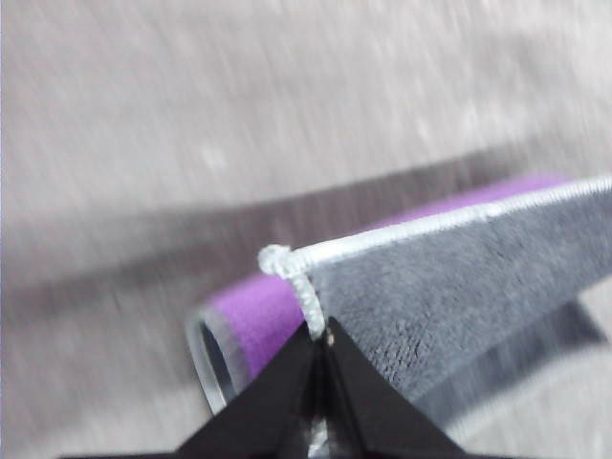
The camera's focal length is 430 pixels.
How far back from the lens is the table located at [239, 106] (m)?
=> about 0.197 meters
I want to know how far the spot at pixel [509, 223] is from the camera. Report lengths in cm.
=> about 21.7 centimeters
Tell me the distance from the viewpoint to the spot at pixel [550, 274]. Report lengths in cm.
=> about 23.6 centimeters
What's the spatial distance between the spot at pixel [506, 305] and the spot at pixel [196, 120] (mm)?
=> about 170 millimeters
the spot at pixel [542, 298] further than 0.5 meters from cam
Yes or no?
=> no
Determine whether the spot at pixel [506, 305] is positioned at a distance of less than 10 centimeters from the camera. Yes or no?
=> no
